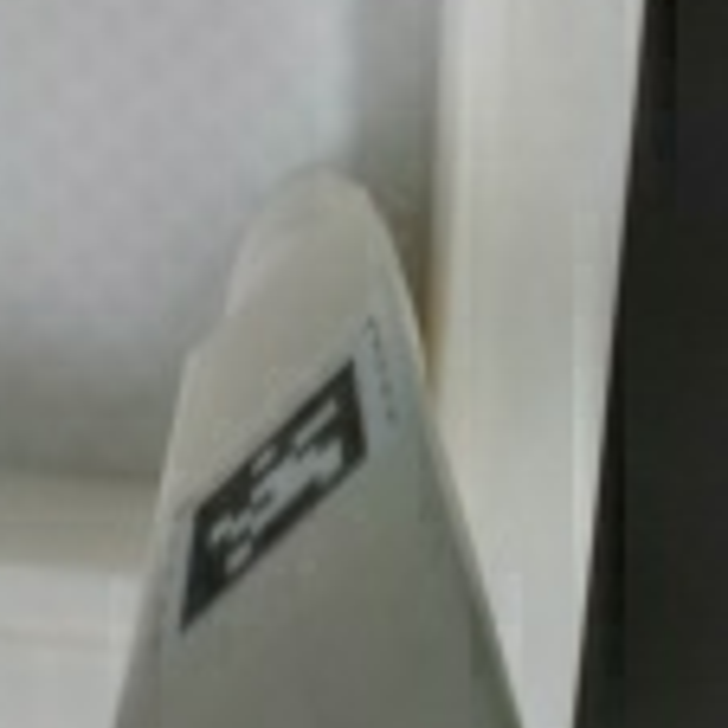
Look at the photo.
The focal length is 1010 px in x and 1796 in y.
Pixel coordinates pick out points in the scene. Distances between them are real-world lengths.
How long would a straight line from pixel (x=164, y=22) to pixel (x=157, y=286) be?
Approx. 2.7 centimeters
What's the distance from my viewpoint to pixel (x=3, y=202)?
Approx. 18.3 centimeters
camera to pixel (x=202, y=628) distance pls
Approx. 9.1 centimeters
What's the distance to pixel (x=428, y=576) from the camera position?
Approx. 7.9 centimeters
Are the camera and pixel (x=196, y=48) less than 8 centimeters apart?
No
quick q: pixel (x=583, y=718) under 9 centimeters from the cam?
No
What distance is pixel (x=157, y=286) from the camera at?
Approx. 18.7 centimeters
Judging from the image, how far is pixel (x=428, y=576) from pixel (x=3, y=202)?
Approx. 12.7 centimeters
